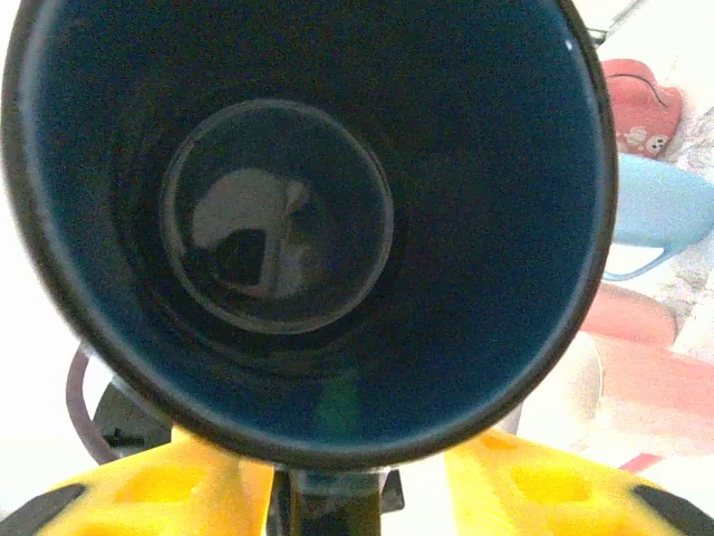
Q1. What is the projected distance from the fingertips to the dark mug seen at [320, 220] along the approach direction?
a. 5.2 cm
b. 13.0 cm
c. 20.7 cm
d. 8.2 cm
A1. a.

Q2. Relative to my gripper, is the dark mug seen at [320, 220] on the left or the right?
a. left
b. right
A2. a.

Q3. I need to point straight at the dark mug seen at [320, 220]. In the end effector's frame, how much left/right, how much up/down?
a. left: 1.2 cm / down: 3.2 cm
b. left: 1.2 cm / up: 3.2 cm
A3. b.

